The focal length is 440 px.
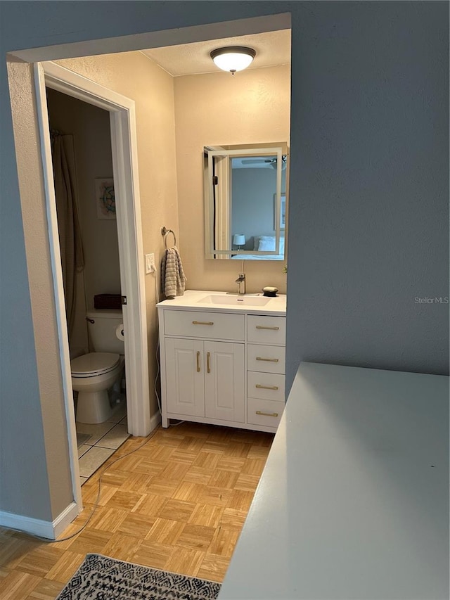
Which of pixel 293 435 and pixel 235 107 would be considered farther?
pixel 235 107

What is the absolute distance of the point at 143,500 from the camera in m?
2.26

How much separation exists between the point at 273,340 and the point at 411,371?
134cm

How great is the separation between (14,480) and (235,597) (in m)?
1.75

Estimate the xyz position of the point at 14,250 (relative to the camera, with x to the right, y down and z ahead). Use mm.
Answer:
(-840, -196, 1740)

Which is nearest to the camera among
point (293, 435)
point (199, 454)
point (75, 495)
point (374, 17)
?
point (293, 435)

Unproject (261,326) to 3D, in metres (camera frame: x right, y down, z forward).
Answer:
(0.22, 0.16, 2.66)

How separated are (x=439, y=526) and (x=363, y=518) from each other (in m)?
0.12

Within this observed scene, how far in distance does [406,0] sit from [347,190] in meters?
0.50

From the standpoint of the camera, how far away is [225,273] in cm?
321

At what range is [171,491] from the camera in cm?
234

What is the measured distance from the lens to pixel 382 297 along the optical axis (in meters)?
1.33

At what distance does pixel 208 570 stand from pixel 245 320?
1.34 m

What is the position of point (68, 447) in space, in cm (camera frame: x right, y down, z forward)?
(-74, 69, 205)

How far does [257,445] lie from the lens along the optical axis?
9.18 ft

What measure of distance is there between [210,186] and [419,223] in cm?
205

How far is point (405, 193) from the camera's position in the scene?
125 cm

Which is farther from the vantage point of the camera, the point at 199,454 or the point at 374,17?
the point at 199,454

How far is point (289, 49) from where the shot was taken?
2.56m

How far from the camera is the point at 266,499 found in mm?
775

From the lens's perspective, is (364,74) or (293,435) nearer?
(293,435)

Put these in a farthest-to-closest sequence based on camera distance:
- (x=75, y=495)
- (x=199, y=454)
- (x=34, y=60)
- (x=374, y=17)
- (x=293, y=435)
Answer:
(x=199, y=454)
(x=75, y=495)
(x=34, y=60)
(x=374, y=17)
(x=293, y=435)

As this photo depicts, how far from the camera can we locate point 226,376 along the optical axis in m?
2.79
